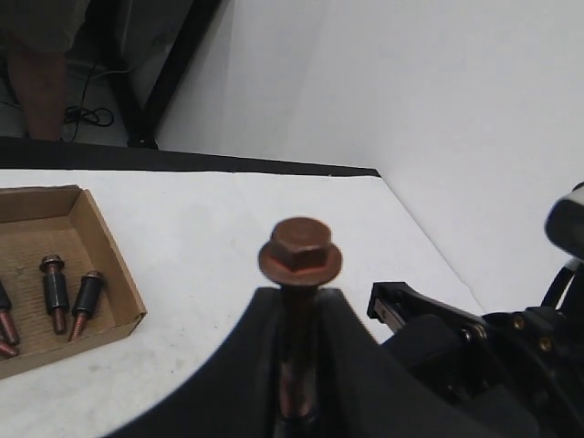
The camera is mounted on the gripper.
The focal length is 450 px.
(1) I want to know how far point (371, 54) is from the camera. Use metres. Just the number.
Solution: 0.94
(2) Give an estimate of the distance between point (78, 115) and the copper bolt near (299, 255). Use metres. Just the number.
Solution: 1.87
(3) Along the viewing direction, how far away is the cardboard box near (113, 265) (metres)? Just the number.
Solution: 0.43
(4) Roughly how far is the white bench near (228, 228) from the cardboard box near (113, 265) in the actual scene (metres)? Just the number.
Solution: 0.19
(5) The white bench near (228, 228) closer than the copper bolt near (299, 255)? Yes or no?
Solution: No.
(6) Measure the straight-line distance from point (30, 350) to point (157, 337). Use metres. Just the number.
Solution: 0.11
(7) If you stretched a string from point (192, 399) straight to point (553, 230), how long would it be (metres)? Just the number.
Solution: 0.15
